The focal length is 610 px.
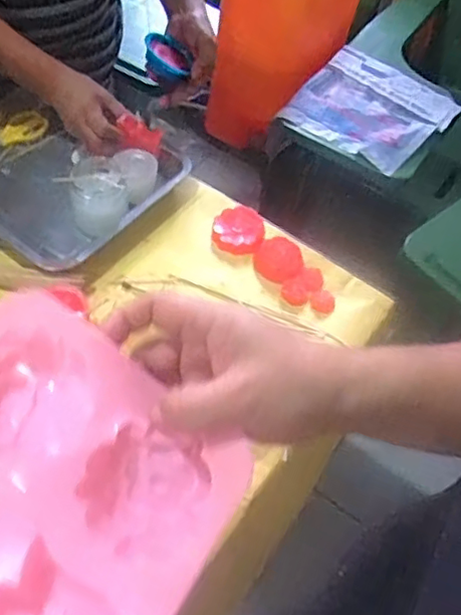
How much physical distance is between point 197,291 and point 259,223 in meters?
0.123

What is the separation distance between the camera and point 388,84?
109.4 cm

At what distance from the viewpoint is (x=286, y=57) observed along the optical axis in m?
1.141

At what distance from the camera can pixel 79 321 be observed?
0.314 metres

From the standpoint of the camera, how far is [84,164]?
754 millimetres

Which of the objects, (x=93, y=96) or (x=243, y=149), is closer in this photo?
(x=93, y=96)

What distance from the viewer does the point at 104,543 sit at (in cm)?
32.4

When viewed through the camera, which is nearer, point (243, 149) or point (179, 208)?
point (179, 208)

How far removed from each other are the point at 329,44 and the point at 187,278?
0.628m

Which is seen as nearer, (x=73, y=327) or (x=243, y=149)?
(x=73, y=327)

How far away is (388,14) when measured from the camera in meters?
1.189

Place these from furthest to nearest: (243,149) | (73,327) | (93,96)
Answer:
(243,149), (93,96), (73,327)

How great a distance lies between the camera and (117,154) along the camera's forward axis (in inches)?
30.52

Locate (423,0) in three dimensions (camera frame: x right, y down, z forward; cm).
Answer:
(42.3, -67.7, 131.8)

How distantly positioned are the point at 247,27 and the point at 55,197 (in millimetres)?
534

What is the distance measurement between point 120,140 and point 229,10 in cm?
44.2

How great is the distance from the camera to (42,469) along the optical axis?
33.7 centimetres

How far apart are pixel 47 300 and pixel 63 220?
495mm

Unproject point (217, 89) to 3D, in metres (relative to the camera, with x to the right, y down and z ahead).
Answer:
(-0.027, -0.440, 1.212)

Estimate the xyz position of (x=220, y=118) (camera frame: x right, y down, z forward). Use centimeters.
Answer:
(-2.2, -39.8, 125.9)

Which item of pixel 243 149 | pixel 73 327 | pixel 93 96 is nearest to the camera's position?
pixel 73 327

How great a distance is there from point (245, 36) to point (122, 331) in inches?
37.06

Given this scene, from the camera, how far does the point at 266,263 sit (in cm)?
76.1
